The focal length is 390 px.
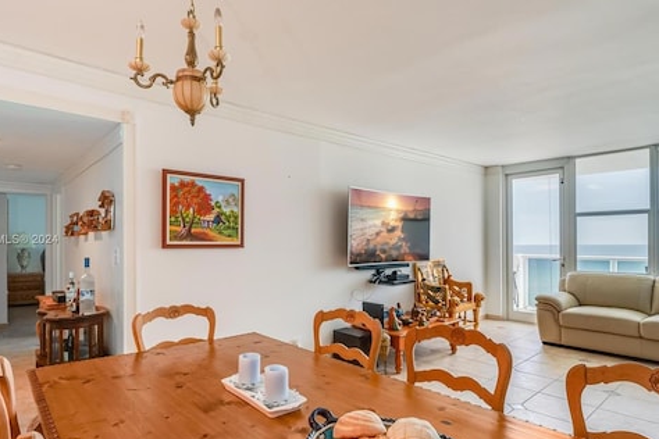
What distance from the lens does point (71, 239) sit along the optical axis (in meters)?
4.85

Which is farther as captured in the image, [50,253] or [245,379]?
[50,253]

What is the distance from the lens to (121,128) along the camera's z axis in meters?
2.99

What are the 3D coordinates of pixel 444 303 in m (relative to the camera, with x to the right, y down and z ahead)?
(1.44, 1.07, 4.94)

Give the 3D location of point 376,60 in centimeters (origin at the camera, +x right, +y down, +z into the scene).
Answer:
(31, -107, 275)

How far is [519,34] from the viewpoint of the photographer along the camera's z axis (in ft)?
7.93

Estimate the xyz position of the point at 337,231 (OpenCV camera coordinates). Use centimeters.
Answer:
(8, 14, 444)

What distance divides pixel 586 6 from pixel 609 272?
4.16m

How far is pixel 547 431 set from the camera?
1.10 metres

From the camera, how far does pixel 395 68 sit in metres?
2.88

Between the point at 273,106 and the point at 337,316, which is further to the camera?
the point at 273,106

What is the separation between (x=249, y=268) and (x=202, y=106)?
2255mm

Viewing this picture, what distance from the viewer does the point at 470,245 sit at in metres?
6.32

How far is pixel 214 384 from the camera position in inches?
57.9

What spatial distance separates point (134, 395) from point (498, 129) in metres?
4.33

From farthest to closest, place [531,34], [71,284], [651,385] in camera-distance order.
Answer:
[71,284], [531,34], [651,385]

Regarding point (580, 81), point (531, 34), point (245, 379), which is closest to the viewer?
point (245, 379)

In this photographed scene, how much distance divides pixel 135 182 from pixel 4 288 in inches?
197

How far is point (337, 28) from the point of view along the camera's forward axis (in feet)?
7.64

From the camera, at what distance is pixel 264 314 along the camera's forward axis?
3695mm

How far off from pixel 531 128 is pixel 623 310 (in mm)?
2455

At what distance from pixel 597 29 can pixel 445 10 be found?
3.16 ft
